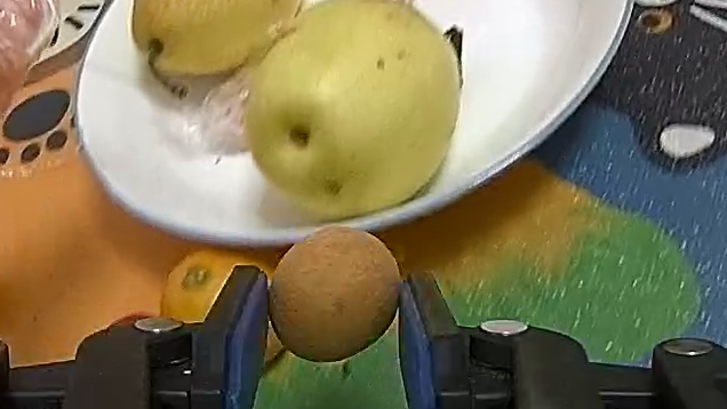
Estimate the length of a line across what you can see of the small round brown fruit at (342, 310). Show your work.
Actual span ≈ 2.1 cm
Endpoints: (305, 240), (363, 350)
Apparent span = √((363 - 305)² + (350 - 240)²) = 124 px
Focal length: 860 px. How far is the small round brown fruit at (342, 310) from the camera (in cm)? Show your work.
Distance = focal length · actual span / apparent span = 860 · 2.1 / 124 = 14.6 cm
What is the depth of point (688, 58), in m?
0.280
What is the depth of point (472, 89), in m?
0.294
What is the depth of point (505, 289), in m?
0.243
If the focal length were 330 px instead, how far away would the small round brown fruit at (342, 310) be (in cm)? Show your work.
Distance = focal length · actual span / apparent span = 330 · 2.1 / 124 = 5.6 cm
